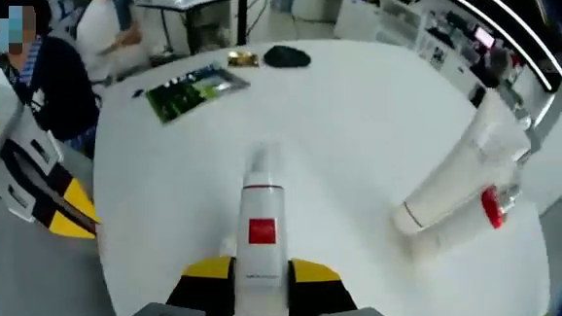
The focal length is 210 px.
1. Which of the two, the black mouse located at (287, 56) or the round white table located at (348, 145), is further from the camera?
black mouse
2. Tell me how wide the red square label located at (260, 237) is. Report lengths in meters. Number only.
0.014
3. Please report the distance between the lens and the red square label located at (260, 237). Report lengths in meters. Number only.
0.107
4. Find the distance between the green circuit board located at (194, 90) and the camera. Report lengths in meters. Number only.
0.323
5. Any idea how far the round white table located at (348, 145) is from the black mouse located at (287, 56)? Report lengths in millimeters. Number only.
232
